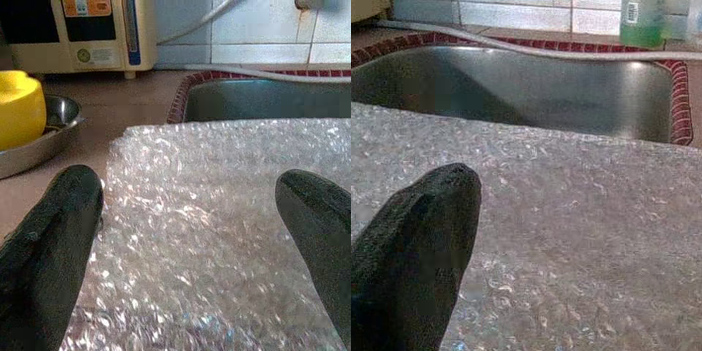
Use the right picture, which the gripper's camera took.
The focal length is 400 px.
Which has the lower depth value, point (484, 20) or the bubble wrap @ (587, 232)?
the bubble wrap @ (587, 232)

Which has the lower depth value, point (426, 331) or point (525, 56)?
point (426, 331)

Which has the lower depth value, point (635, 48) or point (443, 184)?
point (443, 184)

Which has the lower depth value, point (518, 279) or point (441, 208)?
point (441, 208)

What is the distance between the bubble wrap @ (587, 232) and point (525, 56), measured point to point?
approximately 45.1 cm

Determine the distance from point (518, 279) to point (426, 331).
approximately 7.9 cm

